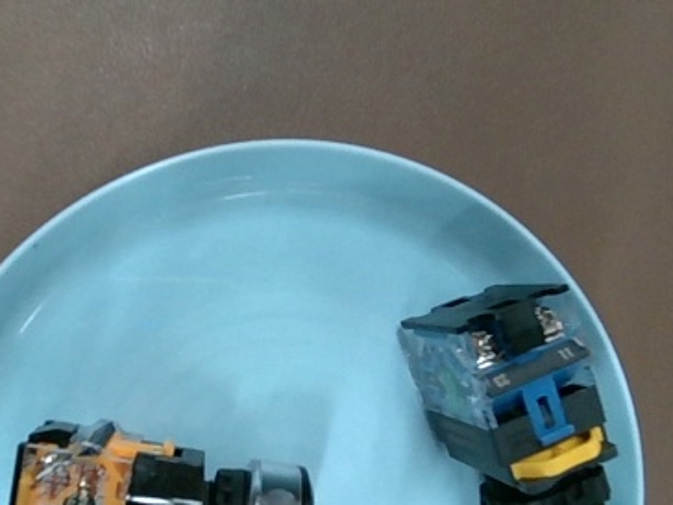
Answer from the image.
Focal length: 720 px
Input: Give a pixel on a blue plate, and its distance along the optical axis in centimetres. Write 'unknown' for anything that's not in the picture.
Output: (254, 306), 18.5 cm
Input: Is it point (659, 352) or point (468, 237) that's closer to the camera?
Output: Point (468, 237).
